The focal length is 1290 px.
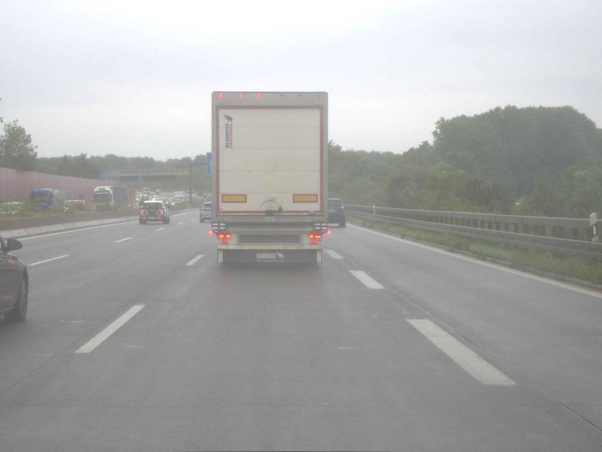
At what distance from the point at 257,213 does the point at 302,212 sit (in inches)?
38.1

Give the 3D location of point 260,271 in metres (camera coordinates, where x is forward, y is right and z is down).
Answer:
(27.74, -0.88, 0.97)

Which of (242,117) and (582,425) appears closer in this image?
(582,425)

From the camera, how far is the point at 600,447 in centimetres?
828

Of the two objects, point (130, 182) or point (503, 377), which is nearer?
point (503, 377)

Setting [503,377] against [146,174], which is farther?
[146,174]

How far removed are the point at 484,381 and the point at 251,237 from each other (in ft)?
55.2

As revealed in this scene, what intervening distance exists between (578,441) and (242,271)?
19.6m

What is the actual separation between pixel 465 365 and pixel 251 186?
15947mm

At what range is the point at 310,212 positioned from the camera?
1093 inches

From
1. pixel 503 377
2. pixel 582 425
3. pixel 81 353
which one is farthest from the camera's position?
pixel 81 353

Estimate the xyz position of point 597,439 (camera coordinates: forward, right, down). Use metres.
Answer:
(8.40, 1.92, 1.37)

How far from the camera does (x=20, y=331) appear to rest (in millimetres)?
15107

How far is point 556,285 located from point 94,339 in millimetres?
11657

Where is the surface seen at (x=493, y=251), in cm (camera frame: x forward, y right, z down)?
(3517, 524, 68)

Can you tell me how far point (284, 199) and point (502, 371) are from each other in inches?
644

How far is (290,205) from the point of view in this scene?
27.8 meters

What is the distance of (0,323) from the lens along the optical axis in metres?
14.4

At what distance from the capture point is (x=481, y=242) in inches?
1507

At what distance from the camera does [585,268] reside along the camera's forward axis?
25.0m

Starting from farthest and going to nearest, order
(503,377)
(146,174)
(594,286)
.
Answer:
(146,174) → (594,286) → (503,377)

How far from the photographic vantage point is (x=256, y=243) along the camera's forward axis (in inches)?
1096

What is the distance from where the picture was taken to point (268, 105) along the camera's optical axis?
27.7 m
